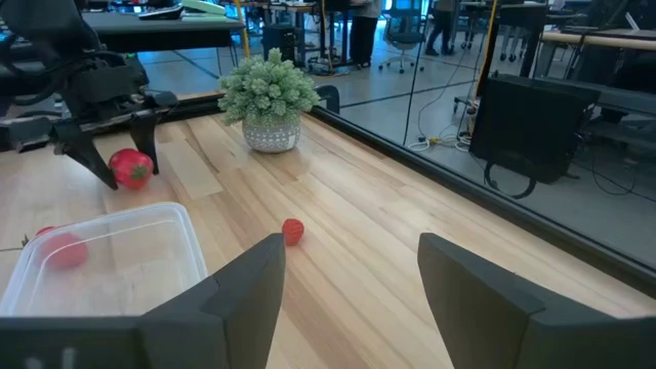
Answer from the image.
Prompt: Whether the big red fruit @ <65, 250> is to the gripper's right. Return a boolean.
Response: false

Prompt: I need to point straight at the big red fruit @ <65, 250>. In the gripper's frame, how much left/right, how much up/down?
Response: left: 23.4 centimetres / down: 9.4 centimetres

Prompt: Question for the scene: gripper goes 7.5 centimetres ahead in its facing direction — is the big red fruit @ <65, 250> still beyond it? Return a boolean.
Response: true

